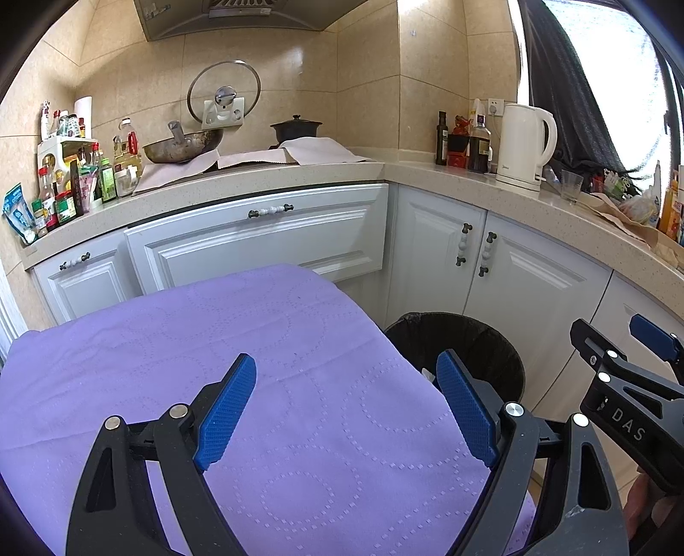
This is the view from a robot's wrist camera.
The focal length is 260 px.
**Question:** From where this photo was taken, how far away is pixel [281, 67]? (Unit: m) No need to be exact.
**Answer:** Roughly 0.88 m

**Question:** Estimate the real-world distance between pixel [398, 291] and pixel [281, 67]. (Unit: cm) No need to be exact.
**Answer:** Roughly 116 cm

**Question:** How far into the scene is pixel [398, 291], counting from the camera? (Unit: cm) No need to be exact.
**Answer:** Roughly 94 cm

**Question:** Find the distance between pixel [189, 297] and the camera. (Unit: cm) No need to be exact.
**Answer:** Roughly 40 cm

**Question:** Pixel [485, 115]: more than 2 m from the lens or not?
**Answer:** No

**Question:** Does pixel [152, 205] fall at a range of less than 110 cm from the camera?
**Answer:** Yes

